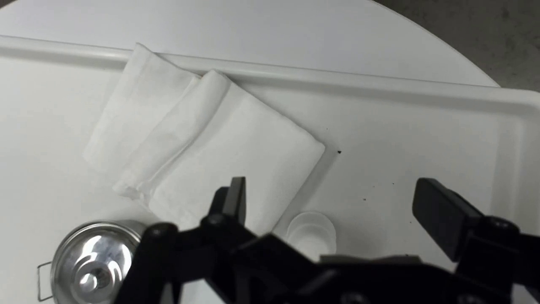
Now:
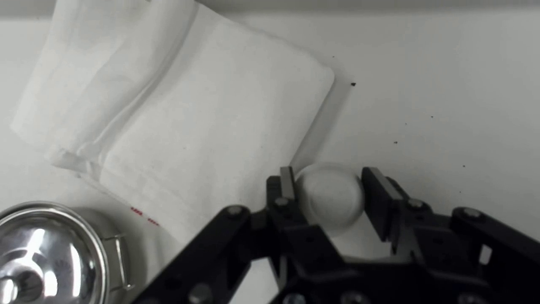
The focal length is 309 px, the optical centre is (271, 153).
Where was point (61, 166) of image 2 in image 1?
[123, 195]
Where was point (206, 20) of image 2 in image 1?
[235, 96]
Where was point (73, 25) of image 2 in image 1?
[134, 86]
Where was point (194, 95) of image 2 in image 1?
[222, 153]
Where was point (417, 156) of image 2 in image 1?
[377, 211]
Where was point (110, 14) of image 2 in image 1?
[162, 81]
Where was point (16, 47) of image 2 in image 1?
[85, 90]
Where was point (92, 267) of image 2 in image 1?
hidden
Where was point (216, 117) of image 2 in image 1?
[236, 171]
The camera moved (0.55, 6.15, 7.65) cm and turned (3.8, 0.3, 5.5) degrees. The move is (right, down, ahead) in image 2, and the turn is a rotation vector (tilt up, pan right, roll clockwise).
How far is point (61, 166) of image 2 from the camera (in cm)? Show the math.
Same point in image 1: (123, 195)
Lens distortion: small
Corrected for the turn = (123, 195) rotated by (-3.8, -0.3, -5.5) degrees = (125, 231)
Disparity in y = 231 - 166 = 65 px
Pixels from centre = 231 - 153 = 78 px
Depth = (focal length · move down - pixels from centre · move ahead) / disparity = (309 · 6.15 - 78 · 7.65) / 65 = (1900.35 - 596.7) / 65 = 1303.65 / 65 = 20.1 cm
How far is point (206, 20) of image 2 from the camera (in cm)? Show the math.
Same point in image 1: (235, 96)
Lens distortion: small
Corrected for the turn = (235, 96) rotated by (-3.8, -0.3, -5.5) degrees = (229, 121)
Disparity in y = 121 - 20 = 101 px
Pixels from centre = 121 - 153 = -32 px
Depth = (focal length · move down - pixels from centre · move ahead) / disparity = (309 · 6.15 - (-32) · 7.65) / 101 = (1900.35 - (-244.8)) / 101 = 2145.15 / 101 = 21.2 cm
